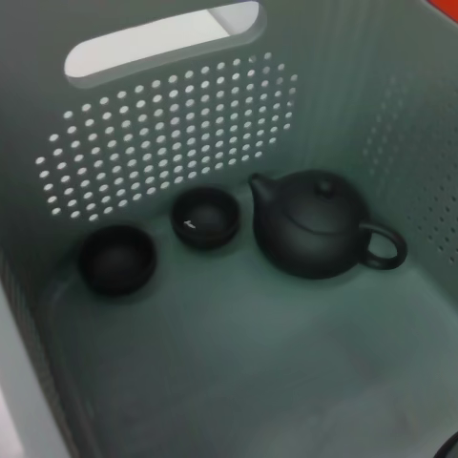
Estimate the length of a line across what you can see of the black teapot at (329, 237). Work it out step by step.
Physical span: about 6.9 cm
Opposite edges: (324, 171), (332, 276)
Span in the image = sqrt((332 - 324)^2 + (276 - 171)^2) = 105 px
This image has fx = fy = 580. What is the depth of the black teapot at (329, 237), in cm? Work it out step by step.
Distance = focal length * physical span / span in the image = 580 * 6.9 / 105 = 38.1 cm
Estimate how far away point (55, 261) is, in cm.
35.2
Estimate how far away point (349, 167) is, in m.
0.414
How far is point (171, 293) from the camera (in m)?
0.366
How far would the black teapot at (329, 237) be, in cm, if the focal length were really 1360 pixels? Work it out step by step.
Distance = focal length * physical span / span in the image = 1360 * 6.9 / 105 = 89.4 cm
